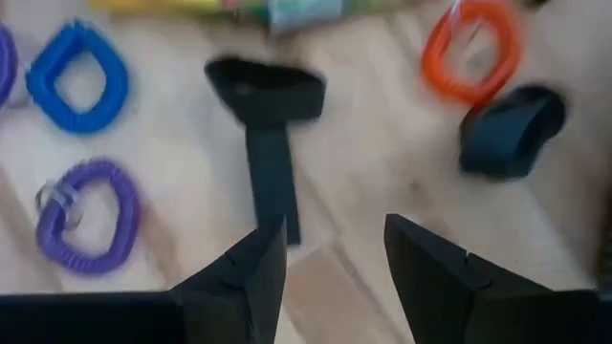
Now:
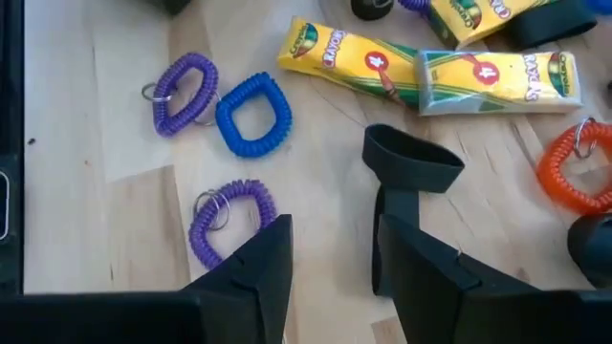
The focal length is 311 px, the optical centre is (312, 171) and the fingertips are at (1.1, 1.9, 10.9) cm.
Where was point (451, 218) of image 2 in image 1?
[335, 144]
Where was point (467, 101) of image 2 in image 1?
[323, 3]
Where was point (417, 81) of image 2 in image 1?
out of view
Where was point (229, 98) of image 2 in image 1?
[43, 66]
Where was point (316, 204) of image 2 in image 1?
[183, 167]
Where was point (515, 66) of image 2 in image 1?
out of view
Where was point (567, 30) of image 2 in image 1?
out of view
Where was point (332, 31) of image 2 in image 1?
out of view
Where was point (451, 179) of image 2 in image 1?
[321, 102]
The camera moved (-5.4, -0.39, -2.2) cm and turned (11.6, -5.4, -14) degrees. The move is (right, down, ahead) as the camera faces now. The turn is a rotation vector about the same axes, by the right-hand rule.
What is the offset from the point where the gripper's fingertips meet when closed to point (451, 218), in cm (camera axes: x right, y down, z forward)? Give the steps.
In image 1: (335, 144)
Lens distortion: small
With the camera's turn undone = (335, 144) rotated by (-11.6, 5.4, 14) degrees = (363, 217)
Disparity in x = 363 - 451 = -88 px
Pixels from centre = 363 - 312 = 51 px
Depth = (focal length * move right - pixels from centre * move ahead) / disparity = (311 * (-5.4) - 51 * (-2.2)) / (-88) = (-1679.4 - (-112.2)) / (-88) = -1567.2 / (-88) = 17.8 cm
Right of the camera = (x - centre x) * depth / focal length = (451 - 312) * 17.8 / 311 = 8.0 cm
Down from the camera = (y - centre y) * depth / focal length = (218 - 171) * 17.8 / 311 = 2.7 cm
Offset = (right, down, depth) - fingertips = (8.0, 2.7, 17.8) - (1.1, 1.9, 10.9) = (6.9, 0.8, 6.9) cm
Between the fingers? no
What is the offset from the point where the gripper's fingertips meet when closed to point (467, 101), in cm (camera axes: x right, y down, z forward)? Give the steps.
In image 1: (323, 3)
Lens distortion: small
With the camera's turn undone = (323, 3) rotated by (-11.6, 5.4, 14) degrees = (381, 85)
Disparity in x = 381 - 467 = -86 px
Pixels from centre = 381 - 312 = 69 px
Depth = (focal length * move right - pixels from centre * move ahead) / disparity = (311 * (-5.4) - 69 * (-2.2)) / (-86) = (-1679.4 - (-151.8)) / (-86) = -1527.6 / (-86) = 17.8 cm
Right of the camera = (x - centre x) * depth / focal length = (467 - 312) * 17.8 / 311 = 8.9 cm
Down from the camera = (y - centre y) * depth / focal length = (101 - 171) * 17.8 / 311 = -4.0 cm
Offset = (right, down, depth) - fingertips = (8.9, -4.0, 17.8) - (1.1, 1.9, 10.9) = (7.8, -5.9, 6.9) cm
Between the fingers? no
